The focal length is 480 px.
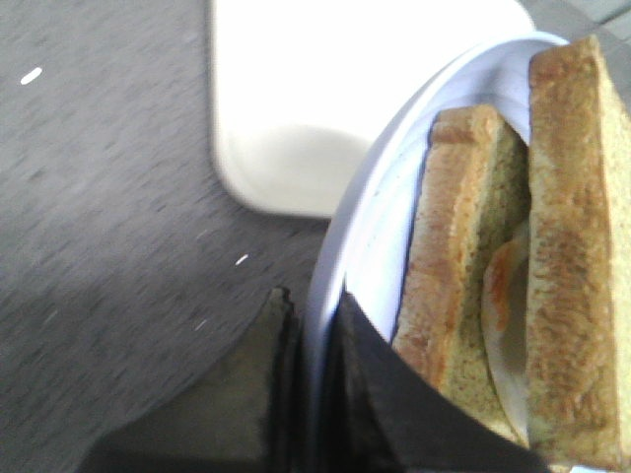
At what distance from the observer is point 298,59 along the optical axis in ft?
1.037

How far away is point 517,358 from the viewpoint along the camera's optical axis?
0.159 metres

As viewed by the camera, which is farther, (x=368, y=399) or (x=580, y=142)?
(x=580, y=142)

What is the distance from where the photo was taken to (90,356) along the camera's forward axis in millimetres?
194

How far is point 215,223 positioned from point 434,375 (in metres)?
0.141

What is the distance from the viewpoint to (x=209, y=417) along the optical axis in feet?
0.213

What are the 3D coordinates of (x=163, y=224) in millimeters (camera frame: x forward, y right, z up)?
(231, -73, -5)

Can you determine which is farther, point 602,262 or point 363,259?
point 363,259

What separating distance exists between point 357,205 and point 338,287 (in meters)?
0.020

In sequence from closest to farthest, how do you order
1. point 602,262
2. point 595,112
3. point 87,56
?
point 602,262 < point 595,112 < point 87,56

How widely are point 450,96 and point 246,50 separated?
0.157 meters

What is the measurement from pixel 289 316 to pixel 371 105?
0.264 meters

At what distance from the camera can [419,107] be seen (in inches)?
5.36

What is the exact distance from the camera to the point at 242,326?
0.236 meters

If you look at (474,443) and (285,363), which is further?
(285,363)

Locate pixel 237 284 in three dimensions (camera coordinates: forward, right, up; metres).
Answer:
(0.243, -0.040, -0.035)

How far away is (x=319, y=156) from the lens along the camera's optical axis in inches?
11.86

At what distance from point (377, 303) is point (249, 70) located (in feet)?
0.610

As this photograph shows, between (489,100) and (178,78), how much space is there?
0.162 meters

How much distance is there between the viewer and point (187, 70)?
26.8cm

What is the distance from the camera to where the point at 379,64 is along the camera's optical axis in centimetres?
36.8

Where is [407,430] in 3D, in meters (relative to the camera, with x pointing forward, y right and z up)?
(0.064, 0.012, -0.028)

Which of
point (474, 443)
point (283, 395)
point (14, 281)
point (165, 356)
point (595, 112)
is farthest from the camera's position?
point (165, 356)
